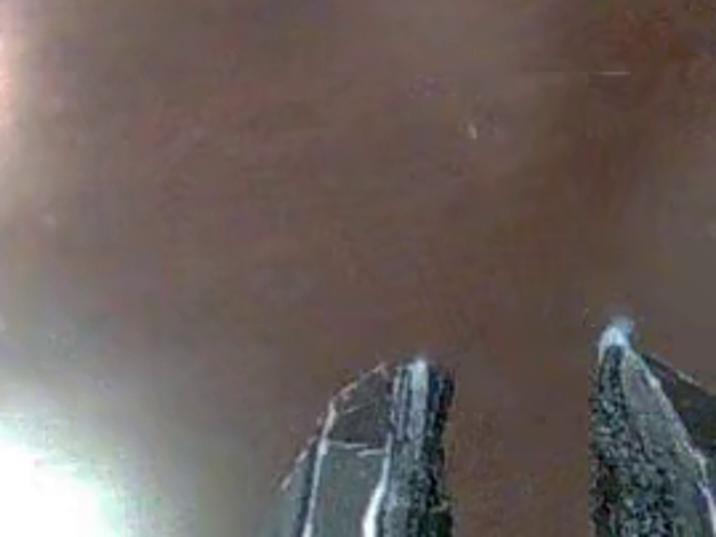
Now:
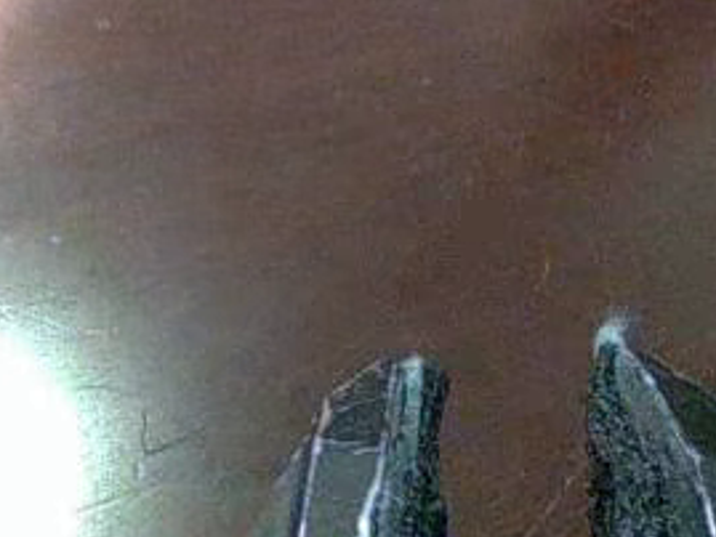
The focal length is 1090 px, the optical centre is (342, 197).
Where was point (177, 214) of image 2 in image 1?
[118, 398]
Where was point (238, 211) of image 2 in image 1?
[174, 391]
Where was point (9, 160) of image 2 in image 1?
out of view
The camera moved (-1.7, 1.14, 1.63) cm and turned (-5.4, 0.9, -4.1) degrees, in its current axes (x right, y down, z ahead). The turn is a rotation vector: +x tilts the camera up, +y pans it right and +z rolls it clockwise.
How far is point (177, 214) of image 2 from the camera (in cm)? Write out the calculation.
Same point in image 1: (118, 398)
Lens distortion: small
Corrected for the turn = (118, 398) rotated by (5.4, -0.9, 4.1) degrees = (93, 277)
Parallax in x = 93 - 177 = -84 px
Pixels from centre = 93 - 342 = -249 px
Depth = (focal length × move right - pixels from centre × move ahead) / parallax = (1090 × (-1.7) - (-249) × 1.63) / (-84) = (-1853 - (-405.87)) / (-84) = -1447.13 / (-84) = 17.2 cm
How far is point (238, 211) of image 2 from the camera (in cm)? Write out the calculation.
Same point in image 1: (174, 391)
Lens distortion: small
Corrected for the turn = (174, 391) rotated by (5.4, -0.9, 4.1) degrees = (149, 274)
Parallax in x = 149 - 238 = -89 px
Pixels from centre = 149 - 342 = -193 px
Depth = (focal length × move right - pixels from centre × move ahead) / parallax = (1090 × (-1.7) - (-193) × 1.63) / (-89) = (-1853 - (-314.59)) / (-89) = -1538.41 / (-89) = 17.3 cm
